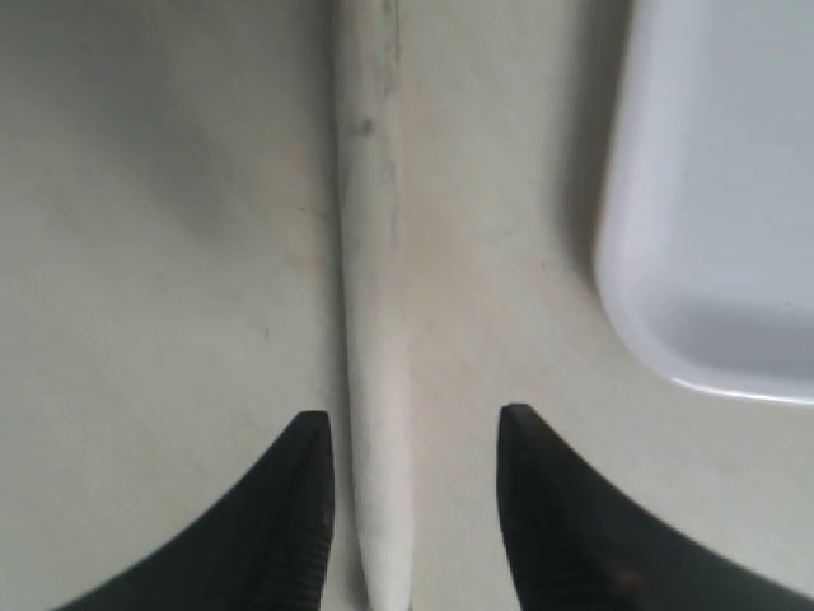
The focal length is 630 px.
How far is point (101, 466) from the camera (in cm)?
16.2
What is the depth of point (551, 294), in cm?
15.2
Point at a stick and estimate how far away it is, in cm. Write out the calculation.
Position in the image: (372, 320)
Endpoints: (345, 306), (401, 304)
Apparent span = √((401 - 345)² + (306 - 304)²) = 56 px
Actual span ≈ 1.3 cm
Distance = focal length · actual span / apparent span = 630 · 1.3 / 56 = 14.6 cm
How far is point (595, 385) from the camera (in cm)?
15.6
